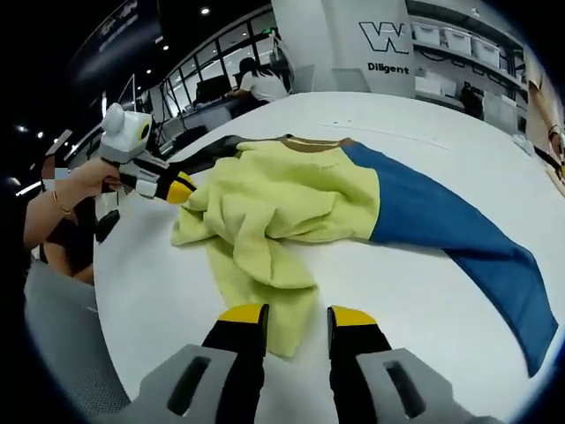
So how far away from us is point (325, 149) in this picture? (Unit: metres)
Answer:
0.278 m
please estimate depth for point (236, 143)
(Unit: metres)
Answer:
0.327 m
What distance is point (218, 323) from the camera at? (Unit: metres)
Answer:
0.079 m
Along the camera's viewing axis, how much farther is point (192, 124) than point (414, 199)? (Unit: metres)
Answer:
1.894 m
